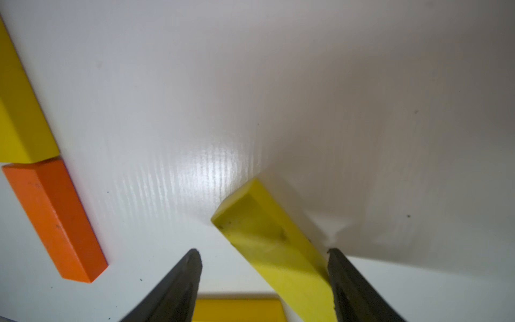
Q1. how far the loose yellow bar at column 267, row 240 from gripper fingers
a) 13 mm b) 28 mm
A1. a)

